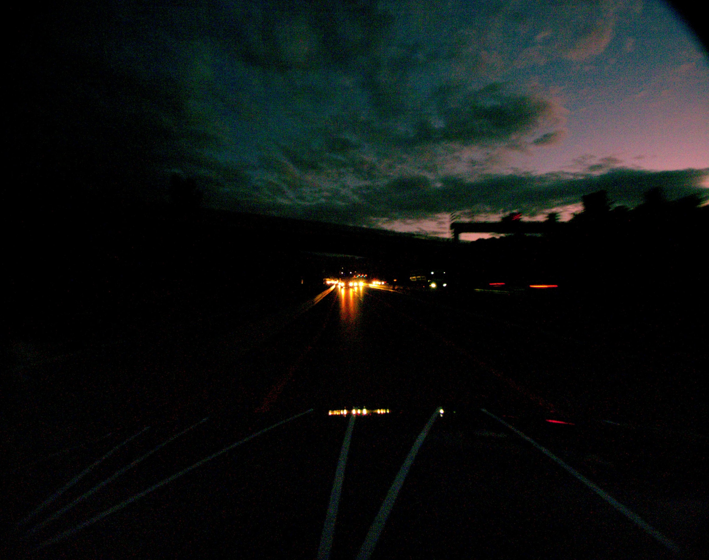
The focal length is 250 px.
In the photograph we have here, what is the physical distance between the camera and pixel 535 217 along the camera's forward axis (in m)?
23.6

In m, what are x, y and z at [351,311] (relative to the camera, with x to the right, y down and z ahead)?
(-0.22, 1.53, 13.47)

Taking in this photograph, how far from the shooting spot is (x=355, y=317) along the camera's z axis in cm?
1125

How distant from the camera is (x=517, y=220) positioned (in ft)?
76.2

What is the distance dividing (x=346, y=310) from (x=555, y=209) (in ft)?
75.8

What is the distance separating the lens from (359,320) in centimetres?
1031

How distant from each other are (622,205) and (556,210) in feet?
126

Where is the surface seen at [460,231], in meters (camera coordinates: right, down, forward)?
(9.84, -4.81, 23.51)

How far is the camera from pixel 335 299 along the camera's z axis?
2204cm

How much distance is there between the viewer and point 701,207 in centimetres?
2834

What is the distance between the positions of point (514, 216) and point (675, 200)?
24.1 metres

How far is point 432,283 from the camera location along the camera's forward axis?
4382 centimetres

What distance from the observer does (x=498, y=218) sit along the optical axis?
23379 millimetres

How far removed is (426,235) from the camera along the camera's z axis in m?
37.5

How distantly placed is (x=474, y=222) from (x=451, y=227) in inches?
80.0

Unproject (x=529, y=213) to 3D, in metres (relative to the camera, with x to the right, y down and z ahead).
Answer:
(16.03, -6.40, 22.93)
